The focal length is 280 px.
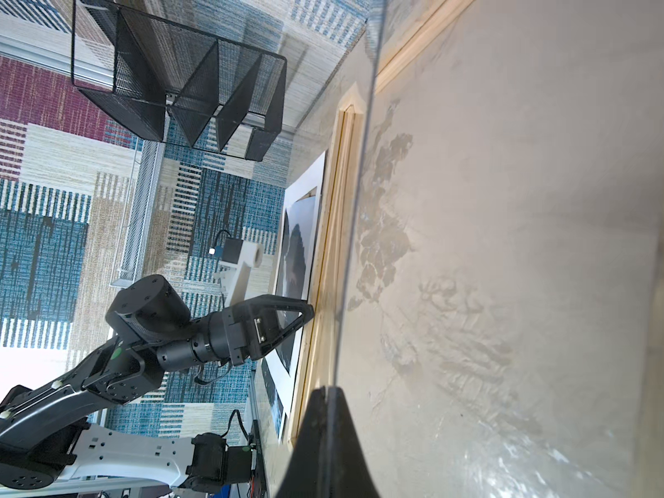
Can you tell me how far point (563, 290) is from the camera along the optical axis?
0.12 metres

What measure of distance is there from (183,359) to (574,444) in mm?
375

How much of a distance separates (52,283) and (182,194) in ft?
1.28

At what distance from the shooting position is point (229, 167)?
854 millimetres

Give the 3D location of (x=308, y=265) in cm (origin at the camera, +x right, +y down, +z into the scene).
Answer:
(-3.9, 2.6, 46.5)

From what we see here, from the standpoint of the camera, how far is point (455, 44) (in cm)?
20.2

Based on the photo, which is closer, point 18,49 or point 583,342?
point 583,342

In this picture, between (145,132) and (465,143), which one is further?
(145,132)

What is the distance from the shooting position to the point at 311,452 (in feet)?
0.22

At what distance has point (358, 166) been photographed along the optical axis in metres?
0.34

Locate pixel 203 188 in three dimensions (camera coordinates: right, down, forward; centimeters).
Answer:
(-38.8, -17.0, 83.2)

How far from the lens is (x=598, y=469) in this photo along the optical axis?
10.1cm

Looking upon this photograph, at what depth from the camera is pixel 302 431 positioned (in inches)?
2.87

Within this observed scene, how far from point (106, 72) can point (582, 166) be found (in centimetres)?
99.6

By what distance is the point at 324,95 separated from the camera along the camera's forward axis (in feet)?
1.80

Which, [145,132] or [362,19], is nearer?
[362,19]

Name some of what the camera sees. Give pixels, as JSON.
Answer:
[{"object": "clear pane", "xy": [492, 258]}]
